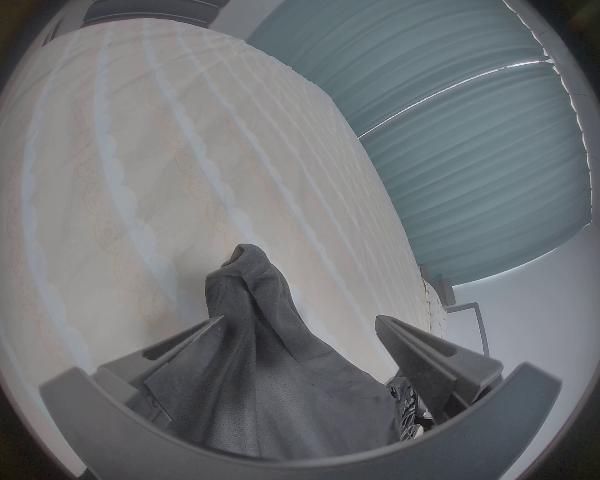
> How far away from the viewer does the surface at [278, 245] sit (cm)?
16.3 cm.
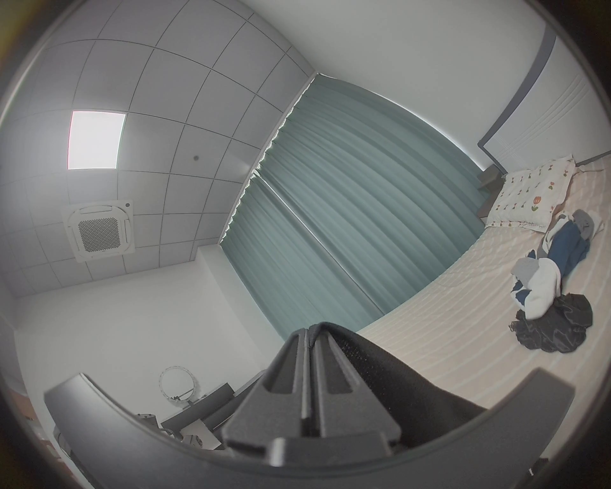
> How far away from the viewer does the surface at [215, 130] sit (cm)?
149.6 cm.
